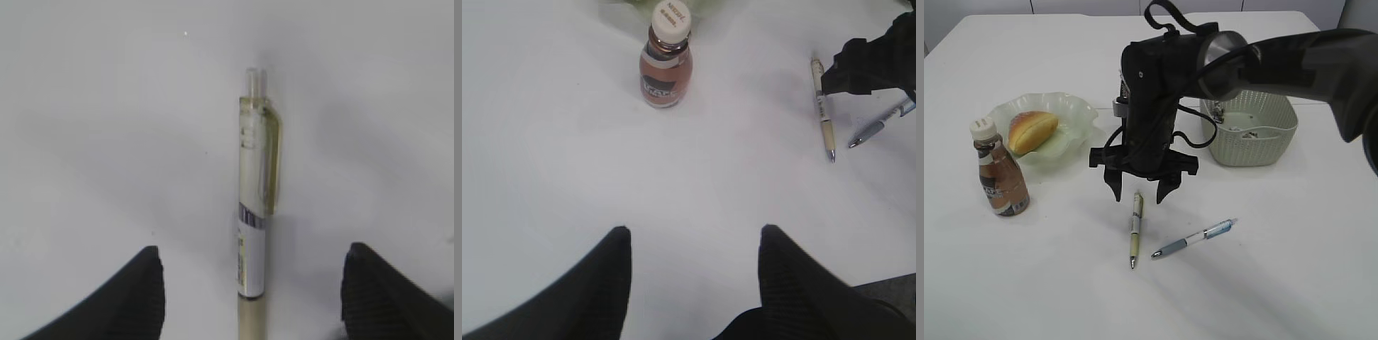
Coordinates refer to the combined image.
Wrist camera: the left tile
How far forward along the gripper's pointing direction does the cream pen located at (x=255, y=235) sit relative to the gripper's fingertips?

3.7 cm.

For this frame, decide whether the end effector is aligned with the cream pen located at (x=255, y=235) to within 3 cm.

Yes.

